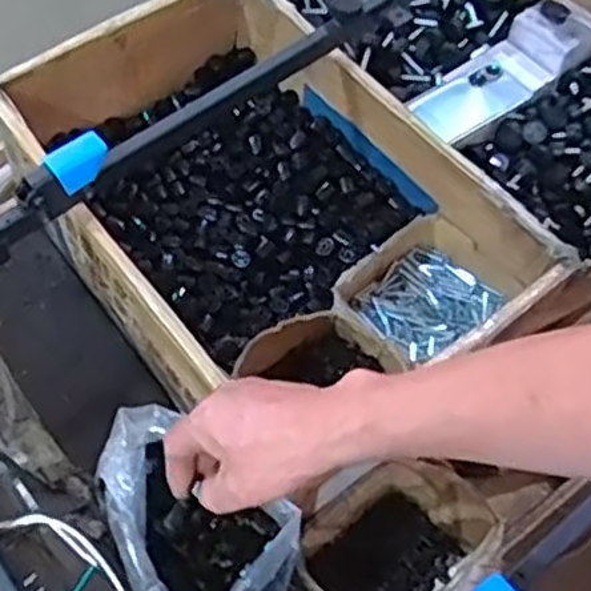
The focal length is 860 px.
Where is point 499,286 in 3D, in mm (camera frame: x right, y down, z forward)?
(210, -10, 921)

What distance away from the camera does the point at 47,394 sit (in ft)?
2.964

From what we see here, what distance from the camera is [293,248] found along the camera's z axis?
95.1 cm

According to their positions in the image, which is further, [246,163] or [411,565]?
[246,163]

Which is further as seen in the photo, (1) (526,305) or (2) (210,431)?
(1) (526,305)

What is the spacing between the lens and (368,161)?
3.261 feet

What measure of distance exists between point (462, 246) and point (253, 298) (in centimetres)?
23.0

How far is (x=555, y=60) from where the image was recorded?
107.0 centimetres

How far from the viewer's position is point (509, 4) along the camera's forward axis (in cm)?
115.1

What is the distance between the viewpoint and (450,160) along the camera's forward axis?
34.00 inches

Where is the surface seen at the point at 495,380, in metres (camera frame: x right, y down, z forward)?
(0.114, 0.048, 0.514)

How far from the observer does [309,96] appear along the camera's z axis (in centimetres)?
103.1

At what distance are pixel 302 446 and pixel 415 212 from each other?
1.553 feet

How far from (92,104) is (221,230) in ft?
0.758

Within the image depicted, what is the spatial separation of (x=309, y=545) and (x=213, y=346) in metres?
0.213

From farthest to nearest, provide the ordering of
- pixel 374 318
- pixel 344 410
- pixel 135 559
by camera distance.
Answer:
pixel 374 318, pixel 135 559, pixel 344 410

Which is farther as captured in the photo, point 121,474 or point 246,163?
point 246,163

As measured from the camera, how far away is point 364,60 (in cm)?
107.0

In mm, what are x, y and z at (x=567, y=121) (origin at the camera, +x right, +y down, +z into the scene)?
(317, -205, 1039)

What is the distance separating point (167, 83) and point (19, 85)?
0.229m

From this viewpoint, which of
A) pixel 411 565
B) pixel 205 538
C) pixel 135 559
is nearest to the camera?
pixel 135 559

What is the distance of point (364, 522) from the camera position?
881 mm

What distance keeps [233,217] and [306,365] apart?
197mm
